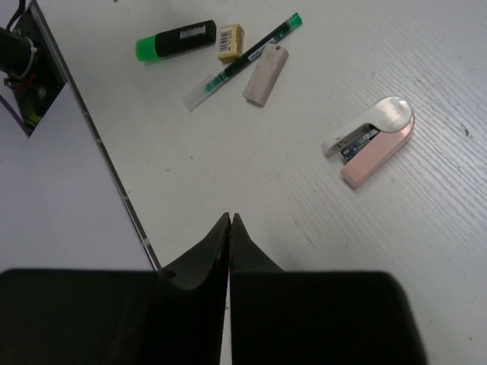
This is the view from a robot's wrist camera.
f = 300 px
(1) Fingertips to the pink stapler: how far in cm?
Solution: About 13.0 cm straight-line.
(2) How far ahead of your fingertips is the beige eraser located at (272,58), counting only the way the gripper faces in cm?
Solution: Close to 17.9 cm.
(3) Is the beige eraser located at (272,58) leftward or rightward of the gripper?
Solution: The beige eraser located at (272,58)? right.
(4) how far is the hand from the small yellowish eraser located at (230,46) at the finger tips
(Unit: cm)
Solution: I'd put it at 21.0 cm.
